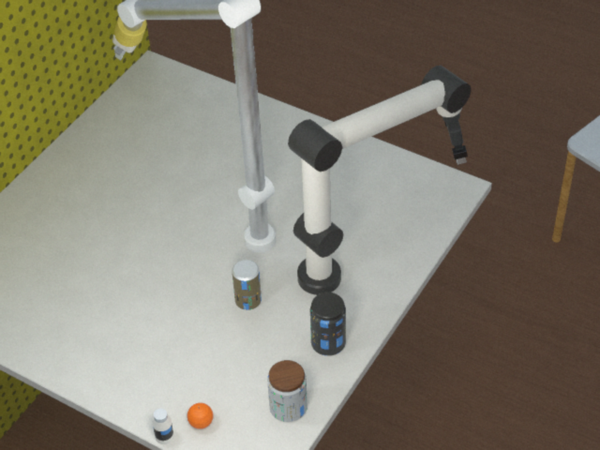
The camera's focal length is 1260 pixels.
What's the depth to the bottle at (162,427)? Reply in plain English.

The camera is 9.2 ft from the bottle at (162,427).

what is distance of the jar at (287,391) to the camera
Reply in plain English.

That's 9.2 ft.

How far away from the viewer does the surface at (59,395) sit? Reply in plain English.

The surface at (59,395) sits about 9.7 ft away.

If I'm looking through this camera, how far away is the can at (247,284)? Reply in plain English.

9.9 ft from the camera.

